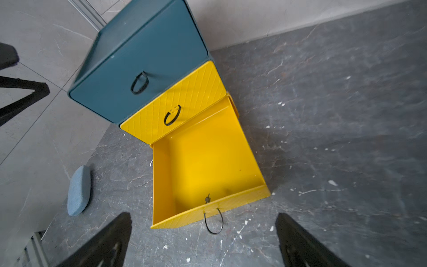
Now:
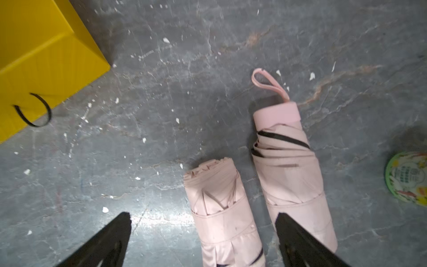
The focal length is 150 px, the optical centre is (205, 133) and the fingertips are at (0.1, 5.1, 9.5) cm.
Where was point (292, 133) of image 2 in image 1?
out of view
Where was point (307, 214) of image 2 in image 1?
out of view
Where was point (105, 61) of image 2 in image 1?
[269, 190]
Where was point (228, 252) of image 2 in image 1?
out of view
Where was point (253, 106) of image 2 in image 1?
out of view
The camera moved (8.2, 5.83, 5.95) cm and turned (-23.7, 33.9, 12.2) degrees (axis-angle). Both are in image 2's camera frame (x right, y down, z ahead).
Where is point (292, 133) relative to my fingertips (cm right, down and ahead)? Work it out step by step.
Match in image 1: out of view, so can't triangulate
Depth by eye ≈ 17.5 cm
Right of the camera = (x - centre x) * depth / focal length = (292 - 205) * 17.5 / 150 = 10.2 cm
Down from the camera = (y - centre y) * depth / focal length = (133 - 133) * 17.5 / 150 = 0.0 cm
From the fingertips = (right, down, depth) - fingertips = (10.2, 0.0, 17.5) - (0.1, 5.1, 9.5) = (10.1, -5.1, 8.0) cm
Between the fingers? no
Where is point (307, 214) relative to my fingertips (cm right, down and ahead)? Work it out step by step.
Match in image 1: out of view, so can't triangulate
Depth by eye ≈ 16.0 cm
Right of the camera ≈ 10.9 cm
Down from the camera ≈ 8.1 cm
From the fingertips = (right, down, depth) - fingertips = (10.9, 8.1, 16.0) - (0.1, 5.1, 9.5) = (10.8, 3.0, 6.5) cm
Between the fingers? no
